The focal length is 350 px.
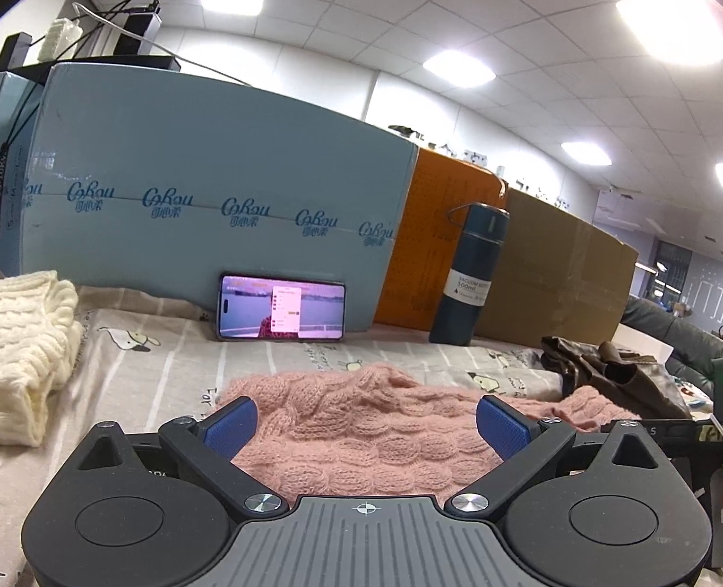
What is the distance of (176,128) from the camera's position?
289 mm

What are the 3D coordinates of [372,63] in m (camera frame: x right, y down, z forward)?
(0.113, -2.634, 3.426)

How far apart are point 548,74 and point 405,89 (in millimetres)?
1789

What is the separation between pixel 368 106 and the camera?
3.655 m

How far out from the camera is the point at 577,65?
2.041 meters

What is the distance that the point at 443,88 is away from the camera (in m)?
3.597

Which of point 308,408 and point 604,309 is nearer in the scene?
point 308,408

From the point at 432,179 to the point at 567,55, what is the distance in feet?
8.910

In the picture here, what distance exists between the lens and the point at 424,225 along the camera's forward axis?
0.528m

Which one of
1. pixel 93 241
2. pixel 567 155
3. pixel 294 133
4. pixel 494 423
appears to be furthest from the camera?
pixel 567 155

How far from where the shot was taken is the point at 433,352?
1.512 feet

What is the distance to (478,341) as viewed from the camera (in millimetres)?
588

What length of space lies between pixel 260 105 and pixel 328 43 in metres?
3.702

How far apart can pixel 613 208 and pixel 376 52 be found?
15.169 feet

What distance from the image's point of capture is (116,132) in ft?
0.839

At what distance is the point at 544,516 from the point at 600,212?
6.578 meters

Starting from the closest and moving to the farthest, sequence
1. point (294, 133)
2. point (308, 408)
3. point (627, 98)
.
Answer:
point (308, 408) < point (294, 133) < point (627, 98)

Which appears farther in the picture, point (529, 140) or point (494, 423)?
point (529, 140)

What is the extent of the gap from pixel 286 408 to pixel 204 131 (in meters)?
0.280

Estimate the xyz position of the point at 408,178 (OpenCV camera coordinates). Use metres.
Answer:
(0.062, -0.153, 0.451)

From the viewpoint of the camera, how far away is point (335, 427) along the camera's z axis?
19.8 cm

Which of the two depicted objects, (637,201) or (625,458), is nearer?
(625,458)

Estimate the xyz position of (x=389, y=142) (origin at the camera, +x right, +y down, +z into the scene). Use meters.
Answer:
(0.035, -0.192, 0.418)
